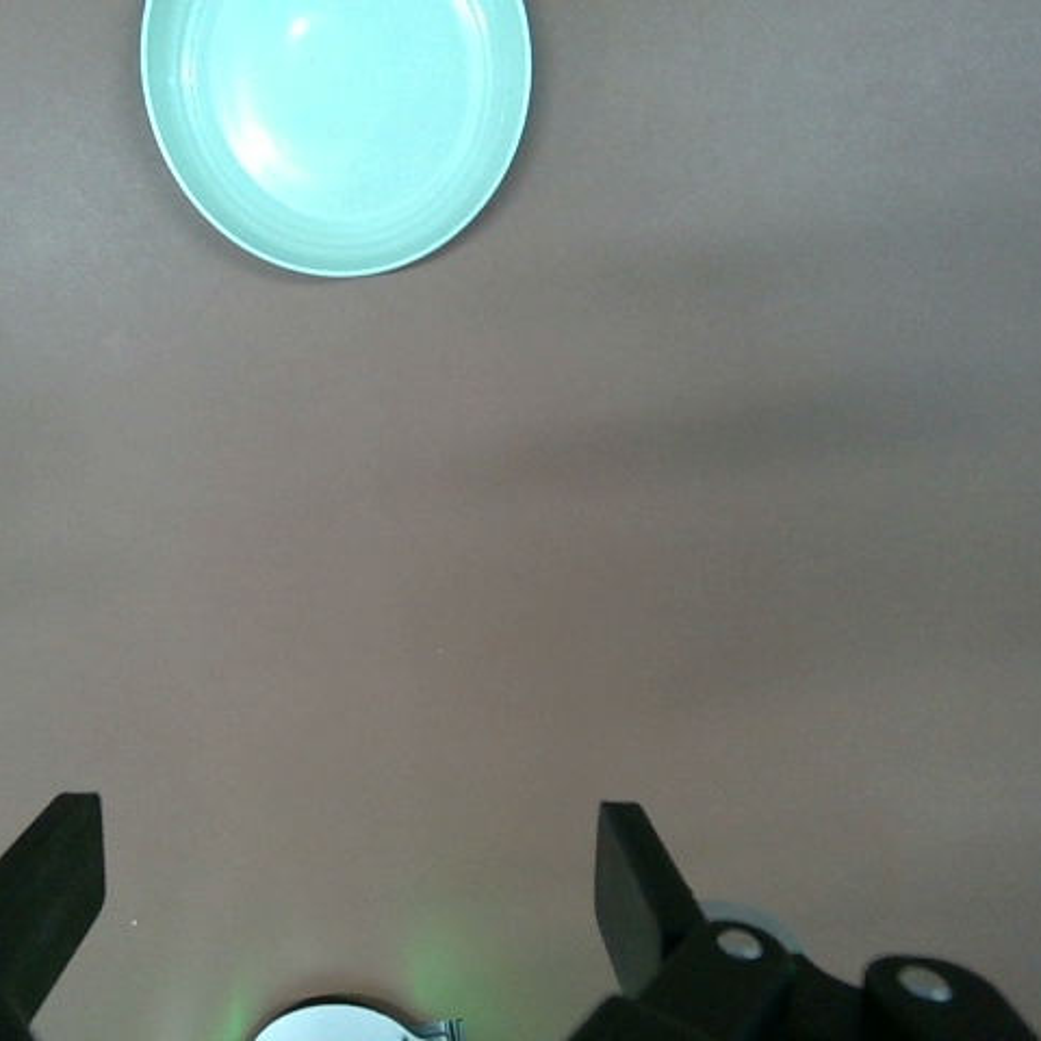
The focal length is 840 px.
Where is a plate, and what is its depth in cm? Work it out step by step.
Location: (341, 135)
Edges: (157, 138), (519, 138)
Size in pixels = 519 − 157 = 362 px
True size ≈ 18.9 cm
Distance from the camera = focal length × true size / size in pixels = 840 × 18.9 / 362 = 43.9 cm
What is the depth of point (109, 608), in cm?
55.0
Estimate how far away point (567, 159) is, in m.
0.47
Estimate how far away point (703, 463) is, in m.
0.53
